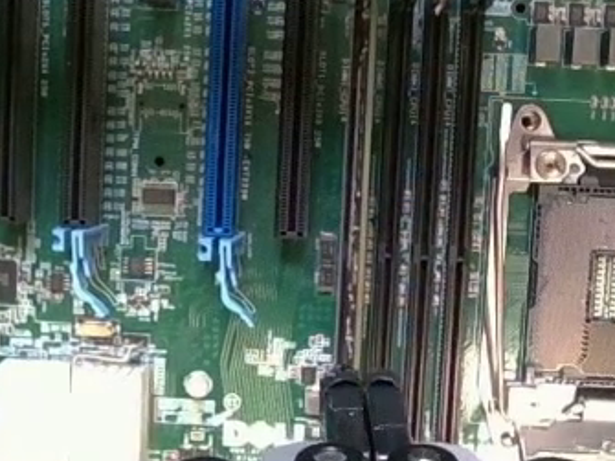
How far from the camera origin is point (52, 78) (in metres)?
0.208

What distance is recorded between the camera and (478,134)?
0.208 metres

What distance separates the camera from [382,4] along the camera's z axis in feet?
0.662

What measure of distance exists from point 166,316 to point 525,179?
0.112m

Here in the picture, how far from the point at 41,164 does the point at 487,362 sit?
0.142 metres

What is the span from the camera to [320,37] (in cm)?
20.5

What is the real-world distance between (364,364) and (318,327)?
0.017 m

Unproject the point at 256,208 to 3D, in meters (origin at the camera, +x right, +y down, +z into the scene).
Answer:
(-0.015, -0.007, 0.211)

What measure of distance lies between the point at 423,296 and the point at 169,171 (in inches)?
3.23

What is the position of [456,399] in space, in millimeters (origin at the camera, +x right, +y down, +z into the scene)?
(43, 49, 213)

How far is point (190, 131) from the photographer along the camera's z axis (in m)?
0.209

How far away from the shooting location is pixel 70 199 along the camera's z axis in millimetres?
202

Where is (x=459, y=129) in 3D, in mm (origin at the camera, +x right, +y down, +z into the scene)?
(43, -29, 205)

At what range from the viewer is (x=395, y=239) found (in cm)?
20.9

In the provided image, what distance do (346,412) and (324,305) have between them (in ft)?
0.246

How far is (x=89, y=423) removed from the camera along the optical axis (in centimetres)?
21.1

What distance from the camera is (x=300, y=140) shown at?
8.02 inches

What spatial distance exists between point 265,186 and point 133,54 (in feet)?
0.178
